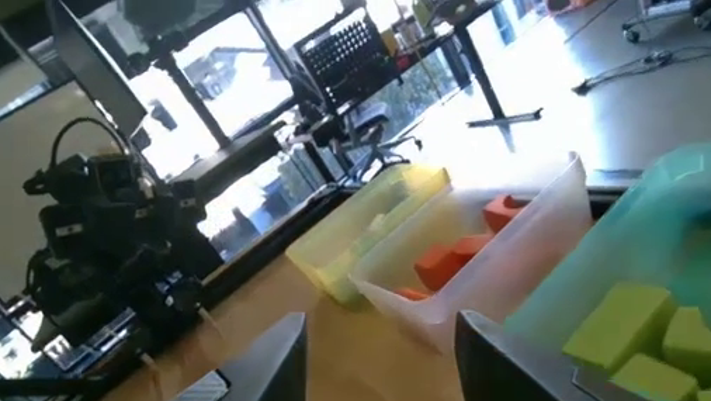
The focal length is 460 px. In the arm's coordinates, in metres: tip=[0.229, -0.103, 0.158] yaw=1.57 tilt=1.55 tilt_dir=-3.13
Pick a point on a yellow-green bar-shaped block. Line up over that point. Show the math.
Yellow-green bar-shaped block: pixel (620, 332)
Where the gripper would land: below the image
Offset right in the image ≈ 0.083 m
Offset up in the image ≈ 0.118 m
Image right, in the arm's axes = (cos(yaw), sin(yaw)) = (cos(1.57), sin(1.57)) = (0.001, 1.000)
Image up, in the arm's axes = (-sin(yaw), cos(yaw)) = (-1.000, 0.001)
Move = offset right × image right + offset up × image up = 0.083 × (0.001, 1.000) + 0.118 × (-1.000, 0.001) = (-0.118, 0.083) m
Target = tip + move = (0.229, -0.103) + (-0.118, 0.083) = (0.111, -0.020) m
Length of the move = √((-0.118)² + 0.083²) = 0.144 m
Lined up before the move (within 0.02 m)? 0.144 ≥ 0.02, so no
